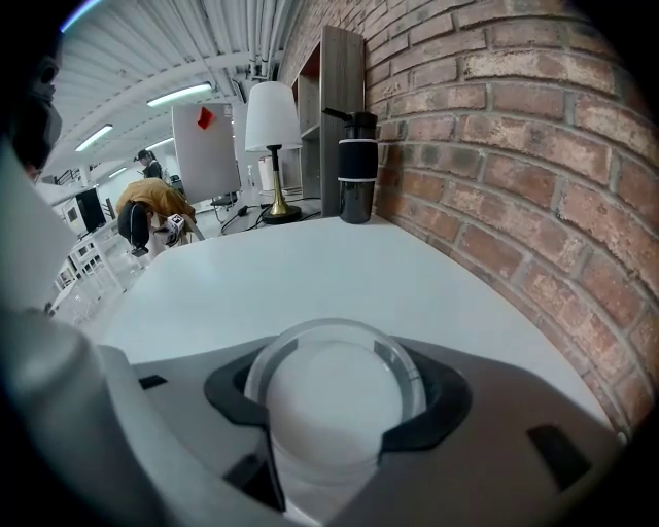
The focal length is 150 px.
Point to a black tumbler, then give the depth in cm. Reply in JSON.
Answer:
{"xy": [358, 168], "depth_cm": 30.1}

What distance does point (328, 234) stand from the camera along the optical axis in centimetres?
33.2

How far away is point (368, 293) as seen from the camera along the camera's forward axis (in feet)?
0.626

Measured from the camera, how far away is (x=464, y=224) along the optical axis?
0.217m

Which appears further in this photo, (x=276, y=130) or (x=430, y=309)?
(x=276, y=130)

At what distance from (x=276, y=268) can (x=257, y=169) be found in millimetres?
1059

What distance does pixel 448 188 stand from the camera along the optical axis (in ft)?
0.747

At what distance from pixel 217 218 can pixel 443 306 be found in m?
3.740

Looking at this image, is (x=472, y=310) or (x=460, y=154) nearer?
(x=472, y=310)

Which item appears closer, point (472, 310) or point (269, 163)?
point (472, 310)

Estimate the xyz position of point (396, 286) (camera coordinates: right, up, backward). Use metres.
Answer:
(0.087, -0.033, -0.201)

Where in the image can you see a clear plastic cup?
[336,395]

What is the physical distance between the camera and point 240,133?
3.465 ft

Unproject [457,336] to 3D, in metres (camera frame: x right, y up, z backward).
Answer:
(0.137, -0.081, -0.134)

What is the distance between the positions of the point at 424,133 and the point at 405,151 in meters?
0.064

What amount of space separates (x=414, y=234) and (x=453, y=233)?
0.097 m

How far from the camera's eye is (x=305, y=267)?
0.770 feet

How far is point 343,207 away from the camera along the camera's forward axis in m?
0.374

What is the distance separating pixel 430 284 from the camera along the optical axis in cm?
20.2
